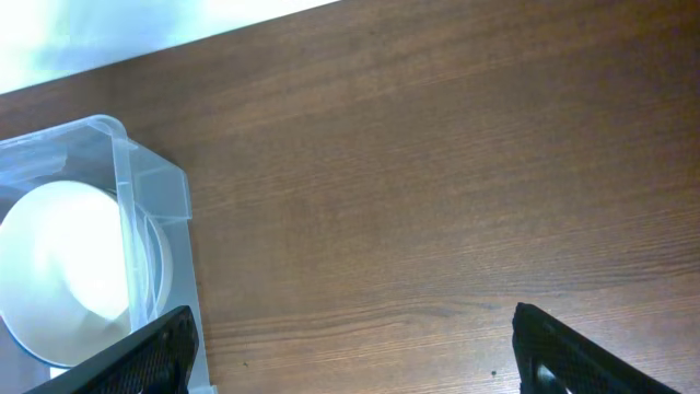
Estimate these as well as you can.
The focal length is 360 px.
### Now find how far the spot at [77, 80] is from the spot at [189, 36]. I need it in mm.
~186mm

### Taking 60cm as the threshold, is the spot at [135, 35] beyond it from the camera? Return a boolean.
False

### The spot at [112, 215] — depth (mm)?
~422mm

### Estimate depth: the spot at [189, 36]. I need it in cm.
~48.9cm

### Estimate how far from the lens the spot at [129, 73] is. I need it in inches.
~19.8in

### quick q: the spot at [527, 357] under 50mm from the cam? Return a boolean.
False

